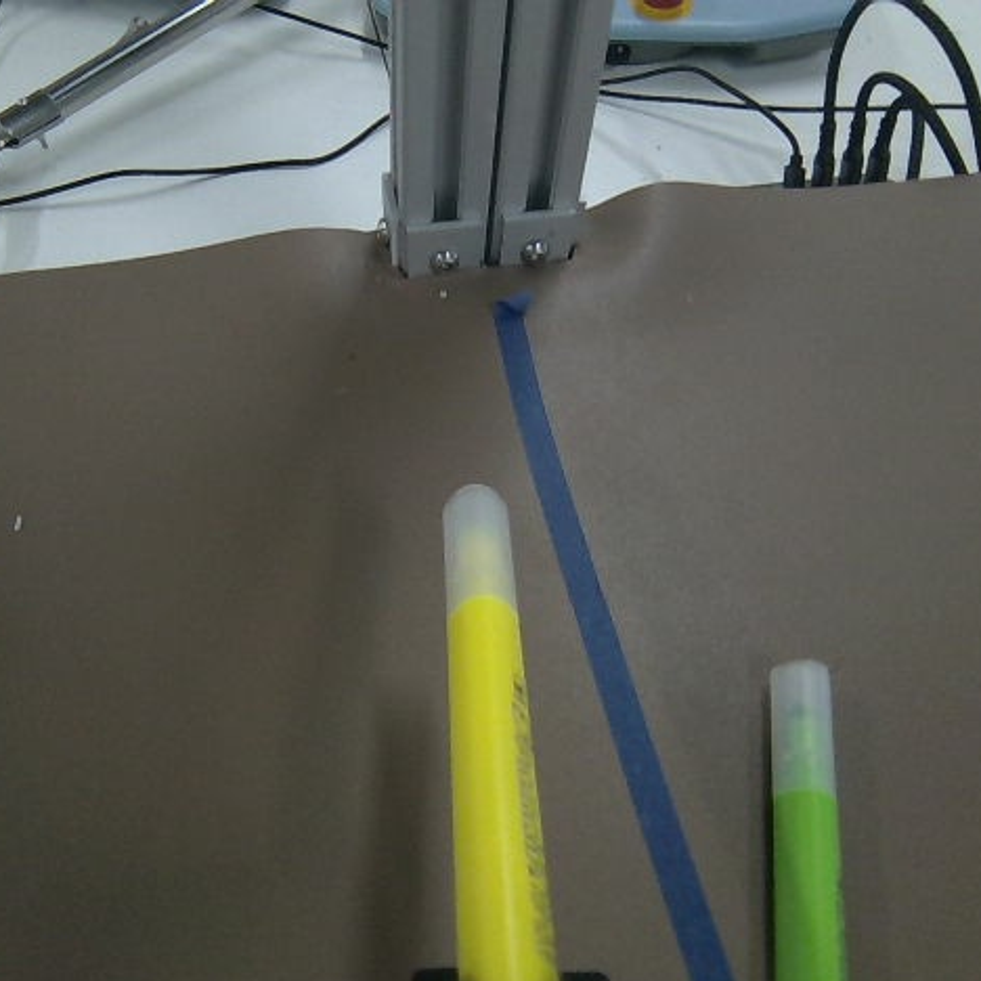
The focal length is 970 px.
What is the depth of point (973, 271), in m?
0.365
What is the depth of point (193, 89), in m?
0.590
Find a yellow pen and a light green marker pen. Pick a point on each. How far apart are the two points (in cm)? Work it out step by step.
Yellow pen: pixel (506, 931), depth ≈ 15.8 cm
Light green marker pen: pixel (808, 858), depth ≈ 23.3 cm
Offset in the image plane ≈ 7.9 cm
Depth offset = 23.3 − 15.8 = 7.5 cm
Distance = √(offset in the image plane² + depth offset²) = √(7.9² + 7.5²) = 10.9 cm
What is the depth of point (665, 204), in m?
0.372
